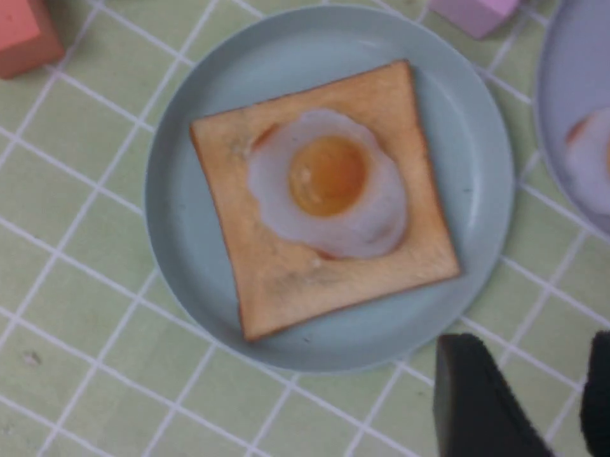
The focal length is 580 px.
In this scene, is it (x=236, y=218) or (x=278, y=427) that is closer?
(x=236, y=218)

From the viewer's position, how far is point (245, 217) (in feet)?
0.94

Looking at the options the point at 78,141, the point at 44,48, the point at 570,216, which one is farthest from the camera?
the point at 570,216

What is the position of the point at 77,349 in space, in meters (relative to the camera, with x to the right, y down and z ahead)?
(-0.119, 0.063, 0.301)

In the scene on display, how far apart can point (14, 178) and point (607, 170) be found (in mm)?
313

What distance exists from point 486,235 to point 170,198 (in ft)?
0.54

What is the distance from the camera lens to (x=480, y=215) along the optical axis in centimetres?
30.7

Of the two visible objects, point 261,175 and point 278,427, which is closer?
point 261,175

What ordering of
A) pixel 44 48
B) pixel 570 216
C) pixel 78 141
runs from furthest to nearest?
pixel 570 216, pixel 78 141, pixel 44 48

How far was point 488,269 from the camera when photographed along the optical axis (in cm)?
29.8

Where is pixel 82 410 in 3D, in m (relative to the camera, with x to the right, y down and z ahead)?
(-0.117, 0.096, 0.301)

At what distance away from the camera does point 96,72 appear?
298 mm

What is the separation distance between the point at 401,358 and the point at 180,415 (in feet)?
0.40

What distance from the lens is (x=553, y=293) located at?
0.32m

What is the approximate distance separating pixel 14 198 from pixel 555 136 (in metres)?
0.29

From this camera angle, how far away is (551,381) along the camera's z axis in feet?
1.06

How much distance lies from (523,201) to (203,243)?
17.6cm

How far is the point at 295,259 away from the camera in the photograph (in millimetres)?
289

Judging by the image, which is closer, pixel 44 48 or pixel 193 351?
pixel 44 48

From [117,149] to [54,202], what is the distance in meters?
0.04

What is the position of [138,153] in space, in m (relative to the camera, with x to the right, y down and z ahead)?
(-0.087, -0.039, 0.301)

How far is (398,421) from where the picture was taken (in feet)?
1.04

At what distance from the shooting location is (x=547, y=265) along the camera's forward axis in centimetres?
32.1
